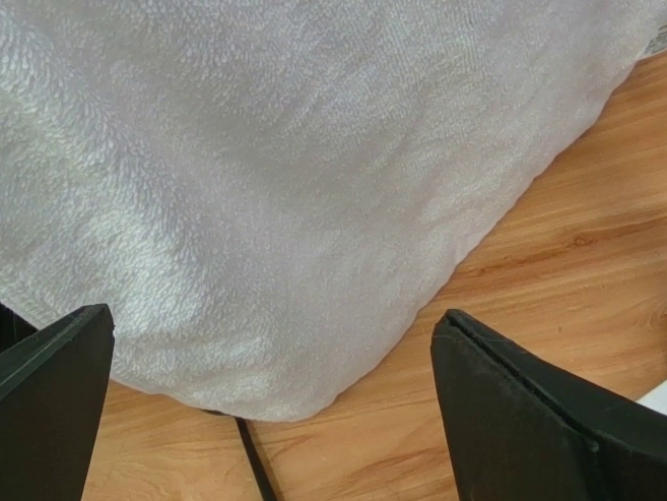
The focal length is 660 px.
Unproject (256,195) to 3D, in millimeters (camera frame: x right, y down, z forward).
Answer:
(-26, -18, 215)

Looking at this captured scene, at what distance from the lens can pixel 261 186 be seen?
214 mm

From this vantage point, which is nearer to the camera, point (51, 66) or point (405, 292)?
point (51, 66)

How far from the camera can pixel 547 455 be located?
89 mm

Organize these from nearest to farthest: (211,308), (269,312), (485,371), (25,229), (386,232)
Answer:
(485,371) → (25,229) → (211,308) → (269,312) → (386,232)

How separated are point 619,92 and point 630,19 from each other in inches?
3.21

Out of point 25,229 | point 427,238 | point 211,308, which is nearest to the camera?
point 25,229

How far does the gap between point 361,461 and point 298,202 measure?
16.9cm

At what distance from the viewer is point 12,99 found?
0.409ft

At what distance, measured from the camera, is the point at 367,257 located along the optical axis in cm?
30.2

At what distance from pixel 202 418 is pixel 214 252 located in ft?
0.720

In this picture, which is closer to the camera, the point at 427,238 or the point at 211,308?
the point at 211,308

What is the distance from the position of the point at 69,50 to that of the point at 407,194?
0.184 m

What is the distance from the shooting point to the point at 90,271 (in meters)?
0.174

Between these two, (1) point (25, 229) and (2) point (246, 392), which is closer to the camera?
(1) point (25, 229)

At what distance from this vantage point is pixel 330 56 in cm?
19.4

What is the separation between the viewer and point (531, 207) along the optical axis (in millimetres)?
384

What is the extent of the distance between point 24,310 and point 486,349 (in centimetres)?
12.1

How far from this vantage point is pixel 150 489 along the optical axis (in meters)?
0.364

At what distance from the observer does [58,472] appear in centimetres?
11.1

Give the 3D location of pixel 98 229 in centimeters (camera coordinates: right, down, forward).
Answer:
(-6.2, -0.6, 16.7)

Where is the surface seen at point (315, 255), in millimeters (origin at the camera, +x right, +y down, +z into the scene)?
(-8, 2, 263)

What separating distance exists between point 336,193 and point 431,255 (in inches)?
4.29
